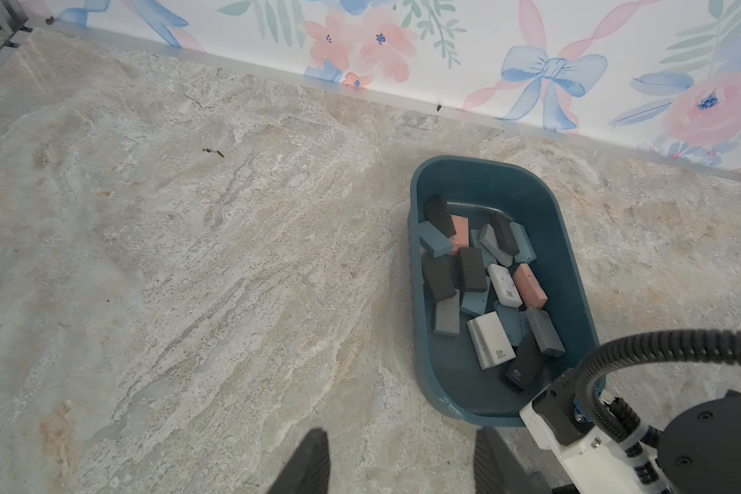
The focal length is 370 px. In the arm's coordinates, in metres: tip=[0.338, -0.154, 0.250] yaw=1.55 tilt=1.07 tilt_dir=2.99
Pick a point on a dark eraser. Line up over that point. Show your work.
Dark eraser: pixel (472, 263)
Where the gripper would land: (330, 475)
Offset right in the picture: about 0.123 m
Offset up in the picture: about 0.176 m
Picture right, in the arm's axes = (cos(yaw), sin(yaw)) = (cos(1.55), sin(1.55)) = (0.021, 1.000)
Picture up, in the arm's axes = (-sin(yaw), cos(yaw)) = (-1.000, 0.021)
Move = offset right * picture right + offset up * picture up = 0.123 * (0.021, 1.000) + 0.176 * (-1.000, 0.021) = (-0.173, 0.127) m
Target = tip + move = (0.338, -0.154) + (-0.173, 0.127) = (0.165, -0.027) m
Distance to move = sqrt((-0.173)^2 + 0.127^2) = 0.215 m
Lined up to begin with (within 0.02 m)? 0.215 >= 0.02, so no
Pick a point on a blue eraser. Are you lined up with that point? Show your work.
Blue eraser: pixel (438, 245)
Where the gripper would land: (330, 475)
Offset right in the picture: about 0.085 m
Offset up in the picture: about 0.186 m
Picture right, in the arm's axes = (cos(yaw), sin(yaw)) = (cos(1.55), sin(1.55)) = (0.021, 1.000)
Picture up, in the arm's axes = (-sin(yaw), cos(yaw)) = (-1.000, 0.021)
Move = offset right * picture right + offset up * picture up = 0.085 * (0.021, 1.000) + 0.186 * (-1.000, 0.021) = (-0.184, 0.089) m
Target = tip + move = (0.338, -0.154) + (-0.184, 0.089) = (0.154, -0.065) m
Distance to move = sqrt((-0.184)^2 + 0.089^2) = 0.204 m
Lined up (within 0.02 m)? 0.204 >= 0.02, so no
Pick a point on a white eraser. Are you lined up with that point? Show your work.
White eraser: pixel (508, 296)
Where the gripper would land: (330, 475)
Offset right in the picture: about 0.161 m
Offset up in the picture: about 0.146 m
Picture right, in the arm's axes = (cos(yaw), sin(yaw)) = (cos(1.55), sin(1.55)) = (0.021, 1.000)
Picture up, in the arm's axes = (-sin(yaw), cos(yaw)) = (-1.000, 0.021)
Move = offset right * picture right + offset up * picture up = 0.161 * (0.021, 1.000) + 0.146 * (-1.000, 0.021) = (-0.143, 0.164) m
Target = tip + move = (0.338, -0.154) + (-0.143, 0.164) = (0.195, 0.010) m
Distance to move = sqrt((-0.143)^2 + 0.164^2) = 0.218 m
Lined up (within 0.02 m)? 0.218 >= 0.02, so no
